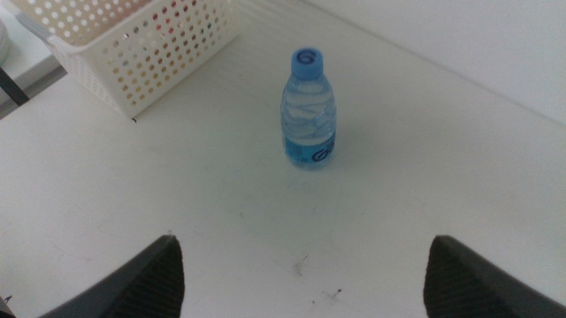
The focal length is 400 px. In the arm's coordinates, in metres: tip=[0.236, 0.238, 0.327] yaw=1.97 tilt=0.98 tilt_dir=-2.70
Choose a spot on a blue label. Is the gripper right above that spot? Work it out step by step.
Blue label: pixel (313, 154)
Going straight down, the gripper lands: below the picture
Gap right in the picture ≈ 0.014 m
Gap up in the picture ≈ 0.249 m
Picture right, in the arm's axes = (cos(yaw), sin(yaw)) = (cos(1.97), sin(1.97)) = (-0.389, 0.921)
Picture up, in the arm's axes = (-sin(yaw), cos(yaw)) = (-0.921, -0.389)
Move = gap right · picture right + gap up · picture up = 0.014 · (-0.389, 0.921) + 0.249 · (-0.921, -0.389) = (-0.235, -0.084) m
New position = tip + move = (0.236, 0.238) + (-0.235, -0.084) = (0.001, 0.154) m
Distance to move = √((-0.235)² + (-0.084)²) = 0.250 m
Lined up (within 0.02 m)? 0.250 ≥ 0.02, so no
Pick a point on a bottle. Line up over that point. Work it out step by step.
Bottle: pixel (307, 101)
Going straight down, the gripper lands: below the picture
Gap right in the picture ≈ 0.007 m
Gap up in the picture ≈ 0.253 m
Picture right, in the arm's axes = (cos(yaw), sin(yaw)) = (cos(1.97), sin(1.97)) = (-0.389, 0.921)
Picture up, in the arm's axes = (-sin(yaw), cos(yaw)) = (-0.921, -0.389)
Move = gap right · picture right + gap up · picture up = 0.007 · (-0.389, 0.921) + 0.253 · (-0.921, -0.389) = (-0.236, -0.092) m
New position = tip + move = (0.236, 0.238) + (-0.236, -0.092) = (0.000, 0.146) m
Distance to move = √((-0.236)² + (-0.092)²) = 0.253 m
Already lined up (within 0.02 m)? 0.253 ≥ 0.02, so no
